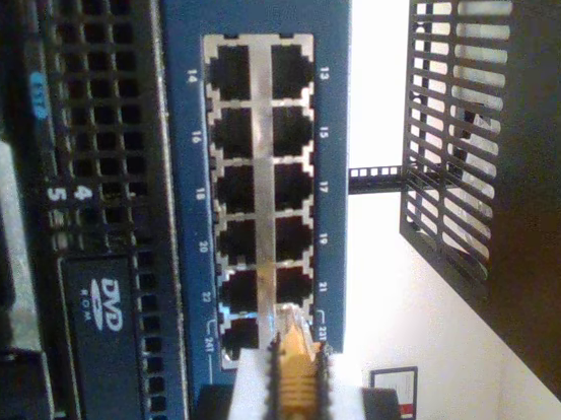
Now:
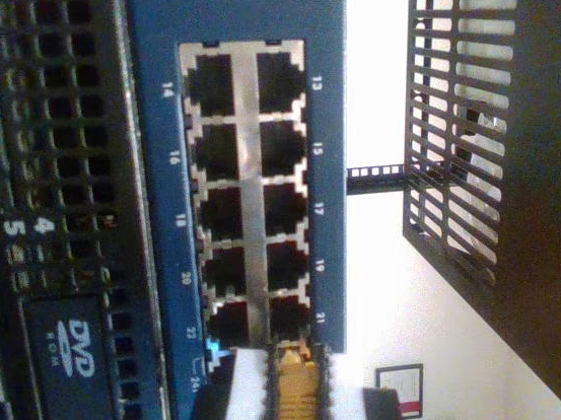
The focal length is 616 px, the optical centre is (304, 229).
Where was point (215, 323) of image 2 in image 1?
[227, 289]
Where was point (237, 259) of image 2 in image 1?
[249, 230]
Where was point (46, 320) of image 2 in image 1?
[81, 278]
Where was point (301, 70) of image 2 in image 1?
[311, 61]
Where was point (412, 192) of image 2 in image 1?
[409, 191]
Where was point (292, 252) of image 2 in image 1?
[298, 226]
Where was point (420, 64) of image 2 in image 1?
[419, 67]
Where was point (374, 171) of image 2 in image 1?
[373, 172]
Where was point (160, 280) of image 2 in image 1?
[181, 247]
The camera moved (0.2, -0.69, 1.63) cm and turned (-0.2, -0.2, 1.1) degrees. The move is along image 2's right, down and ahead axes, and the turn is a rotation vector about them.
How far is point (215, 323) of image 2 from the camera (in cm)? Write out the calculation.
In image 1: (227, 289)
Lens distortion: small
Without the rotation = (227, 289) rotated by (0.2, 0.2, -1.1) degrees = (230, 288)
Shift in y = 288 - 323 = -35 px
Pixels from centre = 288 - 229 = 59 px
Depth = (focal length × move down - pixels from centre × move ahead) / shift = (616 × (-0.69) - 59 × 1.63) / (-35) = (-425.04 - 96.17) / (-35) = -521.21 / (-35) = 14.9 cm
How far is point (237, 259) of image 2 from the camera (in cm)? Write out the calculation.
In image 1: (249, 230)
Lens distortion: small
Without the rotation = (249, 230) rotated by (0.2, 0.2, -1.1) degrees = (251, 229)
Shift in y = 229 - 259 = -30 px
Pixels from centre = 229 - 229 = 0 px
Depth = (focal length × move down - pixels from centre × move ahead) / shift = (616 × (-0.69) - 0 × 1.63) / (-30) = (-425.04 - 0) / (-30) = -425.04 / (-30) = 14.2 cm
